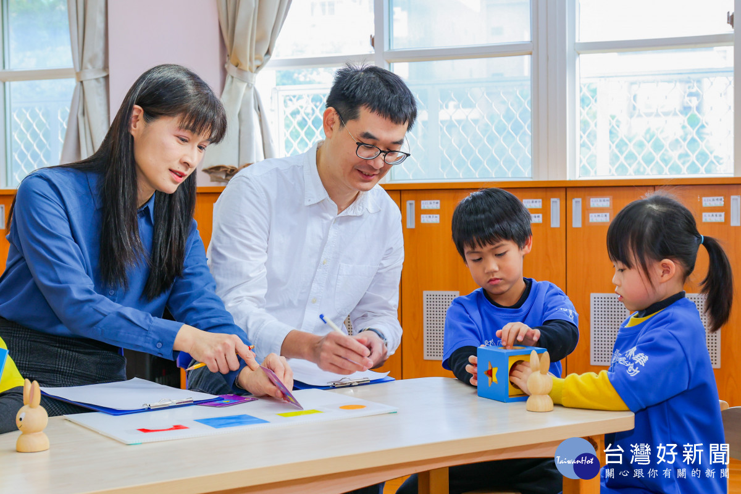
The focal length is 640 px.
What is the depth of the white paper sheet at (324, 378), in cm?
161.1
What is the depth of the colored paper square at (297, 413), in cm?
113.8
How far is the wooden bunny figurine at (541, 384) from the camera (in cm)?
118.0
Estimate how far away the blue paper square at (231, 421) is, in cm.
107.1
